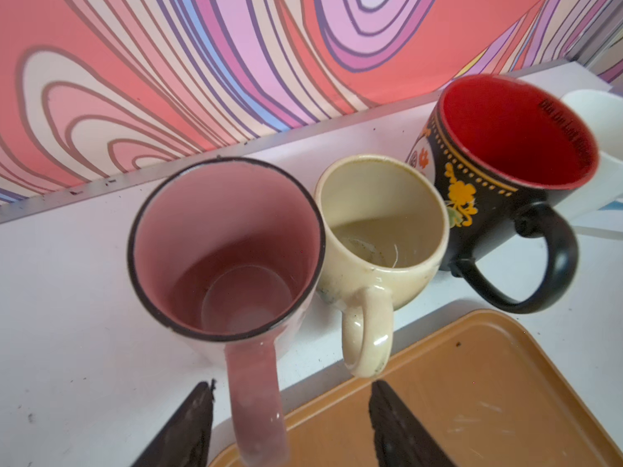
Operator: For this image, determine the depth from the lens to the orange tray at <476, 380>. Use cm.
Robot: 21 centimetres
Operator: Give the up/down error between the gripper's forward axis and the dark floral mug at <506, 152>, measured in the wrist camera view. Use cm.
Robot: 5 centimetres up
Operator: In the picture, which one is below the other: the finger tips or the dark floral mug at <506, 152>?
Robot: the finger tips
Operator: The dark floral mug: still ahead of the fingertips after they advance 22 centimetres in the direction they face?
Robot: no
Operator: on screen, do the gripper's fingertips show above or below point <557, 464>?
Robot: above
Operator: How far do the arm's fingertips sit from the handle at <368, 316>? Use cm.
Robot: 7 centimetres
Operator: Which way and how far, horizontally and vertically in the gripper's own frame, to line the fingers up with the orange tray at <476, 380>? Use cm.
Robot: 14 centimetres right; 9 centimetres down
